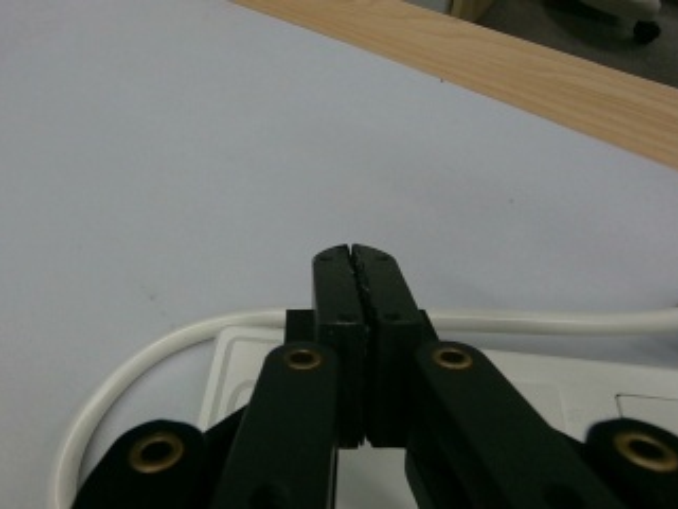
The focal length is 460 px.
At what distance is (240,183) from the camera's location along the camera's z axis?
19.2cm

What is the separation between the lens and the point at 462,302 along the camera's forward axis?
163 mm

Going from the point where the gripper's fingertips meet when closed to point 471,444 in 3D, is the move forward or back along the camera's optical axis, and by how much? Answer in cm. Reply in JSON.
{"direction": "back", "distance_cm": 5.8}

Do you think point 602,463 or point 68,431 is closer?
point 602,463

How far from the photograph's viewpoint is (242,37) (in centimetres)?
25.6

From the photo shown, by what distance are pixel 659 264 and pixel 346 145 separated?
13.0cm

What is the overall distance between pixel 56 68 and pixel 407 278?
0.716ft

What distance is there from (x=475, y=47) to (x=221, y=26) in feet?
0.510

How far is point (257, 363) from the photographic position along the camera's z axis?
4.69 inches

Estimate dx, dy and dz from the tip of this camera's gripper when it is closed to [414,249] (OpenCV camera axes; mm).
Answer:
(26, -11, 63)

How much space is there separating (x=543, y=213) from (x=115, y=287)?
0.546ft

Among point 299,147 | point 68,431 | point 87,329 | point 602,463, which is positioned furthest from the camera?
point 299,147

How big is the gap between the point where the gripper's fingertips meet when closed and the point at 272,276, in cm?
6.0

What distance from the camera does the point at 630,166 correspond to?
204 millimetres

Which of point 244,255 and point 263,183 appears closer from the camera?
point 244,255

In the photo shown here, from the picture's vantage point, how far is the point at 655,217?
0.617 feet

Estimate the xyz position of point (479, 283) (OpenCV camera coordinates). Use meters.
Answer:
(0.050, 0.010, 0.168)

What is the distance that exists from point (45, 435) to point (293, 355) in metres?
0.107

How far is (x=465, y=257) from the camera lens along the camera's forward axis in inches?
6.84

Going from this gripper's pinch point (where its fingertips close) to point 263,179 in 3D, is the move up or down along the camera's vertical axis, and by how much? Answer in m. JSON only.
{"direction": "up", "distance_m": 0.040}

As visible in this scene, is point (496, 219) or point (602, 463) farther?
point (496, 219)

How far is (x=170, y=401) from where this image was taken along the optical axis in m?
0.138

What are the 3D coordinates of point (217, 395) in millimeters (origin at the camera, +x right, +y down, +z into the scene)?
(-29, 33, 107)

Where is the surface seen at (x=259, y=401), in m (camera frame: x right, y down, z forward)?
(-0.011, 0.020, 0.062)

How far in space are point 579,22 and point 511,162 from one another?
161.9 cm

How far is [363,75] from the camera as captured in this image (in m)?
0.237

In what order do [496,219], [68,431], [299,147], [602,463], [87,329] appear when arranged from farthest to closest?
[299,147] > [496,219] > [87,329] > [68,431] > [602,463]
